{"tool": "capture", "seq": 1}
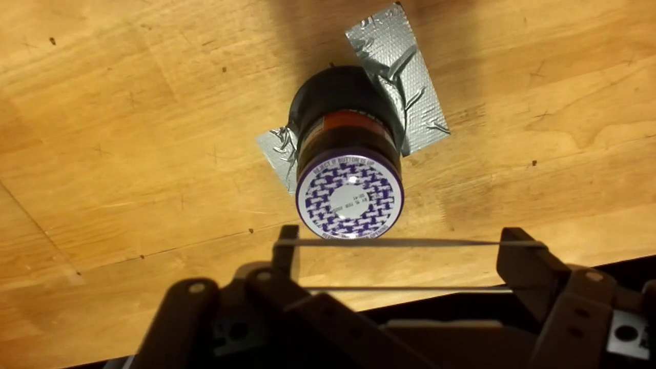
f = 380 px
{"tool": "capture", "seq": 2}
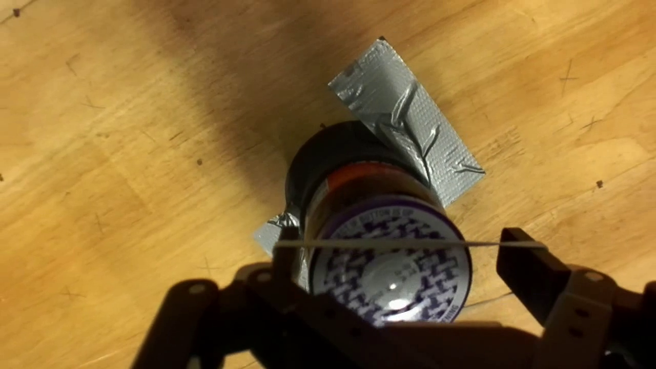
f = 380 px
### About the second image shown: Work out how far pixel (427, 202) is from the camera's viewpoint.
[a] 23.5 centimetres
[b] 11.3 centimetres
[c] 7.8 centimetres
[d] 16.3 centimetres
[d]

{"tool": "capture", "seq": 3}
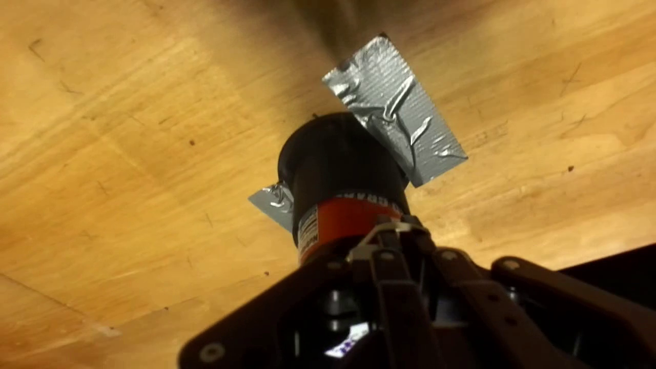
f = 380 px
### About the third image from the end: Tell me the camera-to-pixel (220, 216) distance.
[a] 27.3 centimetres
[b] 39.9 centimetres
[b]

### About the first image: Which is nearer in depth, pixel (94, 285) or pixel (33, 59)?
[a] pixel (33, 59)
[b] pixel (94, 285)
[a]

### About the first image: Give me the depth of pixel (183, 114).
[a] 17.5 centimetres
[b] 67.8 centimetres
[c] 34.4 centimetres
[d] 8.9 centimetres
[c]

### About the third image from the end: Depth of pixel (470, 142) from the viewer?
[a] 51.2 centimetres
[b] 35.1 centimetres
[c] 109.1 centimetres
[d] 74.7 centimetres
[b]

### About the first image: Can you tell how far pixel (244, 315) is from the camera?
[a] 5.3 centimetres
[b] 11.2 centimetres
[b]

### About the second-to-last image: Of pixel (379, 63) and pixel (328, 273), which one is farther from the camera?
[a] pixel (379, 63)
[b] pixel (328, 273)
[a]

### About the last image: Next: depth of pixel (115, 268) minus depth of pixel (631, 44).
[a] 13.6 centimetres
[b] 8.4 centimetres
[a]

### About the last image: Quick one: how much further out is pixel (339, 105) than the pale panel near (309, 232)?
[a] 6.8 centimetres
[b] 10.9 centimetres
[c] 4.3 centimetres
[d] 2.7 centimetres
[c]

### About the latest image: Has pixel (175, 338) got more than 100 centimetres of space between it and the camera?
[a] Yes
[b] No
[b]

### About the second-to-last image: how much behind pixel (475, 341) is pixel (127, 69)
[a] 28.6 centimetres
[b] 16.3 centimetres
[b]

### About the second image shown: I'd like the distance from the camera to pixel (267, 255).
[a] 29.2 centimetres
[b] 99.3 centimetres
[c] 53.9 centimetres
[a]

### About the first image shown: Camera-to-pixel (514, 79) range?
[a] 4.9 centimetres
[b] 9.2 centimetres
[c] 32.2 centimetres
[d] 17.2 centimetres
[c]

